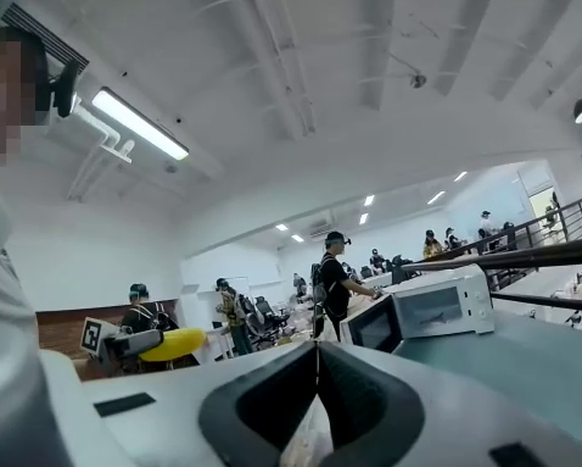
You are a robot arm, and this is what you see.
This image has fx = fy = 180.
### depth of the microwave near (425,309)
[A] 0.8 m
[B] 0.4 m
A

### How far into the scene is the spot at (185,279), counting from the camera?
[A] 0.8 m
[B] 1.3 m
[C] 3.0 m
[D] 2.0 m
C

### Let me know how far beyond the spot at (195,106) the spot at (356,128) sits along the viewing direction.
0.7 m

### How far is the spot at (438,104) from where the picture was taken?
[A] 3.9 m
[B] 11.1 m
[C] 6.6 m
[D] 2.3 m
D

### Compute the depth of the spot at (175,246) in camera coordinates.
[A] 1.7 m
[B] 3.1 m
B

